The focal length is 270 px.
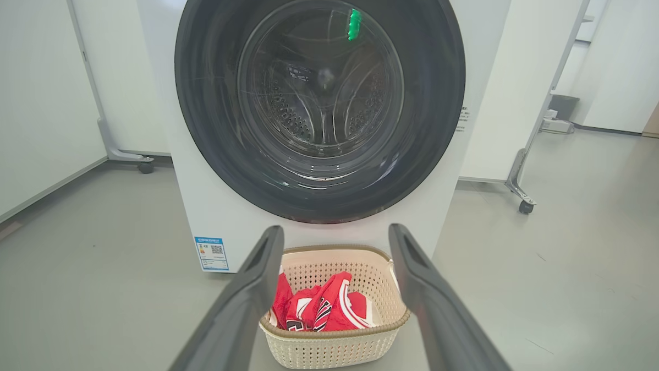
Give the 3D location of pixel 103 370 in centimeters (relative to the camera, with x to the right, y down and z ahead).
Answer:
(-39.6, 32.2, 43.7)

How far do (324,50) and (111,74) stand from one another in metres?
0.972

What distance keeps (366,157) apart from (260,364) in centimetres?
44.8

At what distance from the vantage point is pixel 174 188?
39.67 inches

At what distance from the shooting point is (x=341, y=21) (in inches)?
18.65

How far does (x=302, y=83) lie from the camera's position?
21.46 inches

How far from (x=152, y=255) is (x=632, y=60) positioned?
12.623 ft

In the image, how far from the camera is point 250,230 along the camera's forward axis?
64.7cm

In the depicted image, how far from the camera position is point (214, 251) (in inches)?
26.22

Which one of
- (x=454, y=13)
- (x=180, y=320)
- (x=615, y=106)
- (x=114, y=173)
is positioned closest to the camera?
(x=454, y=13)

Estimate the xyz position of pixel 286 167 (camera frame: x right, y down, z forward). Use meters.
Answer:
(-0.087, -0.038, 0.573)

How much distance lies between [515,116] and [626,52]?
2418 millimetres

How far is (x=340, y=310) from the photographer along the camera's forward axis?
502 millimetres

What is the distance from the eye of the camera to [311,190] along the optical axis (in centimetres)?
56.3

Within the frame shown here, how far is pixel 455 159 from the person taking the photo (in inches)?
21.56

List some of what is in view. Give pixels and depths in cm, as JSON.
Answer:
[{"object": "steel drum", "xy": [319, 102], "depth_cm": 55.9}]

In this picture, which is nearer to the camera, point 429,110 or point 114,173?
point 429,110

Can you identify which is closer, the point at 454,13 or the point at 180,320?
the point at 454,13
